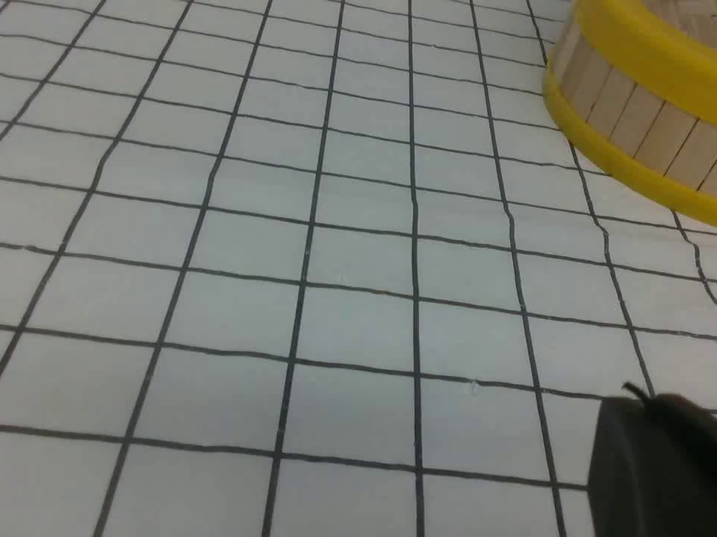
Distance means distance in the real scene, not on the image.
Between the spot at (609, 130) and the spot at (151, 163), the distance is 239 millimeters.
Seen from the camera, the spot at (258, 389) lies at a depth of 235 millimeters.
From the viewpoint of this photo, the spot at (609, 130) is 366 millimeters away.
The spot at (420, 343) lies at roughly 263 millimeters from the camera.
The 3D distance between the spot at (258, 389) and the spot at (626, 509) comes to 161 millimeters.
